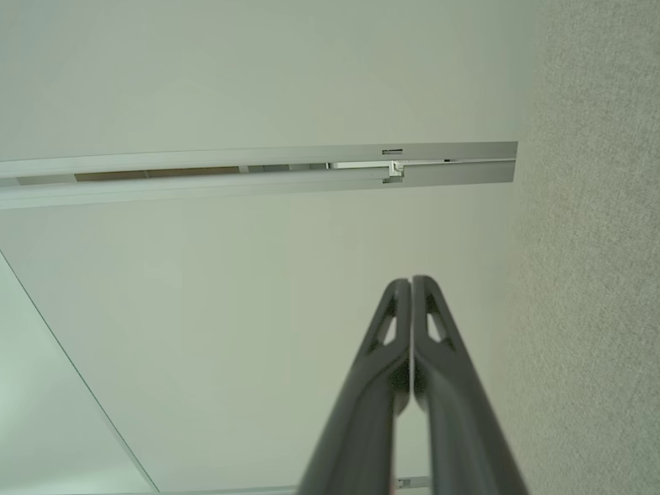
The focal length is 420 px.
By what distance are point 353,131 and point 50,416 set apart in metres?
1.04

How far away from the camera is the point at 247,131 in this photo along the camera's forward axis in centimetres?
73.2

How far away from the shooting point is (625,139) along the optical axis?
0.20 m

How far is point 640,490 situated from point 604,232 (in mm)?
140

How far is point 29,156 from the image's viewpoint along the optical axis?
2.589ft

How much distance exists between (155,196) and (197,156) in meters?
0.12

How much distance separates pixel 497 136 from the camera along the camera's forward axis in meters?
0.68

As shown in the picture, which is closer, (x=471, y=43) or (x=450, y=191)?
(x=471, y=43)

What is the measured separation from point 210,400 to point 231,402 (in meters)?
0.05

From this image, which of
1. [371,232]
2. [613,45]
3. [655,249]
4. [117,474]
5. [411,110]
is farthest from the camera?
[117,474]

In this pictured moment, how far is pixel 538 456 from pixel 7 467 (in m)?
1.48

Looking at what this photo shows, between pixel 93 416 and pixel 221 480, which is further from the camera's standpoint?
pixel 221 480

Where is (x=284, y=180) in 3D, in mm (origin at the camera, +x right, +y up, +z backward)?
(-79, 120, -766)

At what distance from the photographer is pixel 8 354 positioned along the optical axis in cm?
102.2

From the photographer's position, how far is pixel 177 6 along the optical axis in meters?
0.65

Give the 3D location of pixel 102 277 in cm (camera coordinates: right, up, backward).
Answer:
(-45.0, -6.1, -90.6)

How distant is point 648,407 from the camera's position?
0.18 metres

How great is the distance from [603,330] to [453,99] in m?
0.53

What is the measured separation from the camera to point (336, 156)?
735 millimetres

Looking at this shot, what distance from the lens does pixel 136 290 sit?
3.001ft

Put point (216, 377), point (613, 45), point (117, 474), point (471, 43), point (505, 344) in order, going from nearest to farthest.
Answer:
1. point (613, 45)
2. point (505, 344)
3. point (471, 43)
4. point (216, 377)
5. point (117, 474)

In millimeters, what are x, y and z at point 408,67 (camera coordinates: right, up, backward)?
(122, 283, -646)

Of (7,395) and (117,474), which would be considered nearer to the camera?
(7,395)
